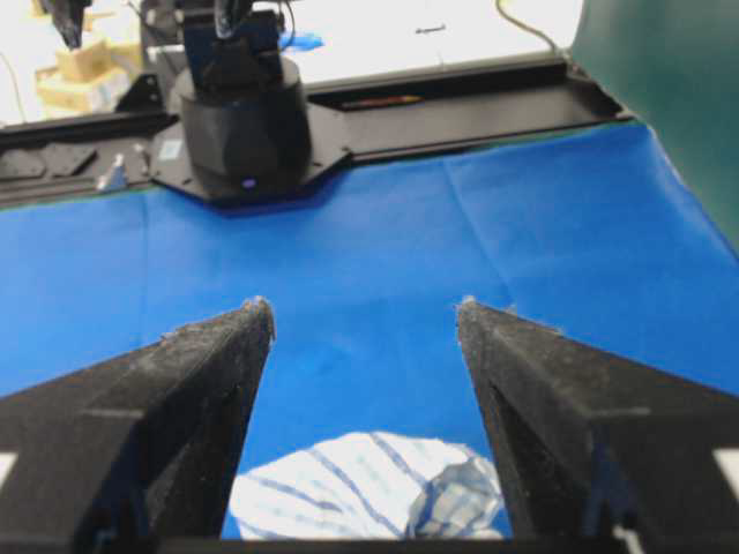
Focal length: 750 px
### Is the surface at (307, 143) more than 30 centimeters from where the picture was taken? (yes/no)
Yes.

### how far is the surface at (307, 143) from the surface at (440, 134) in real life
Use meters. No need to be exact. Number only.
0.15

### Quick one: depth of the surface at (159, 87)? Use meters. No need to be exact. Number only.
0.85

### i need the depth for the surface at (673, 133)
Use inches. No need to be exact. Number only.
28

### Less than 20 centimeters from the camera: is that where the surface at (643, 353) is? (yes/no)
No.

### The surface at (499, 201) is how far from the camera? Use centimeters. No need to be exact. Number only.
68

